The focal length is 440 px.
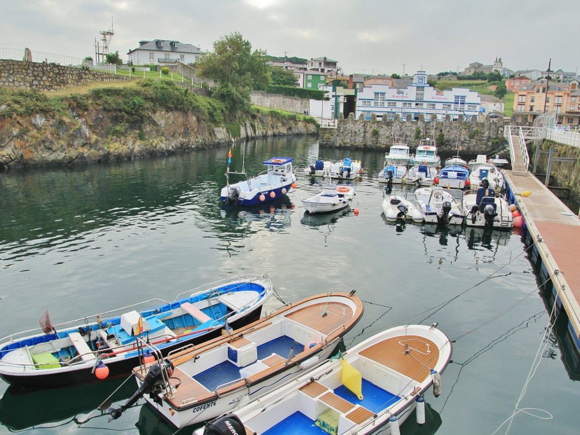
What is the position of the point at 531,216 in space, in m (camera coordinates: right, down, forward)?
(14.72, -0.06, 27.11)

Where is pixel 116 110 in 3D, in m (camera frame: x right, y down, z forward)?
(-21.16, -13.11, 53.59)

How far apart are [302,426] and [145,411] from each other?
456cm

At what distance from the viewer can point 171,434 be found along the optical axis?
11474mm

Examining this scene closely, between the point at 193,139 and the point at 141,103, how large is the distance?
1088cm

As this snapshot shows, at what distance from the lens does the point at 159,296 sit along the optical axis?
1836 centimetres

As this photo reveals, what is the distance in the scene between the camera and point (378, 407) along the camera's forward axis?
37.8 feet

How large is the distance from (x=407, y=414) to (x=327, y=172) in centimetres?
3716

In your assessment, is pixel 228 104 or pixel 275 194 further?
pixel 228 104

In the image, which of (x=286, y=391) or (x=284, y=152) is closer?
(x=286, y=391)

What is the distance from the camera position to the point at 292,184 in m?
37.7

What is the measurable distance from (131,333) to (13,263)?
10961 mm

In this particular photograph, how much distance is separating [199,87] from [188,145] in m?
15.7

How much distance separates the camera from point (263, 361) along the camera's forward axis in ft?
42.0

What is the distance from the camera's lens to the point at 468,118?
76.4 metres

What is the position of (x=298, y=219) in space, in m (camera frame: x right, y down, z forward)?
(0.63, 0.16, 31.29)

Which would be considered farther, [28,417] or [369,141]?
[369,141]

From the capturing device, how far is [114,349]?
13.4 meters

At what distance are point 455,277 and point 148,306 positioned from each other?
1419cm

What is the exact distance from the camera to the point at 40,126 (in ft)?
149

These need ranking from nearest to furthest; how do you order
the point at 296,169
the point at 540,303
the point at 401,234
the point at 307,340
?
the point at 307,340, the point at 540,303, the point at 401,234, the point at 296,169

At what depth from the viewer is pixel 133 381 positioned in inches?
534

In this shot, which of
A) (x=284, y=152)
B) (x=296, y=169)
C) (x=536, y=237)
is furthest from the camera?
(x=284, y=152)
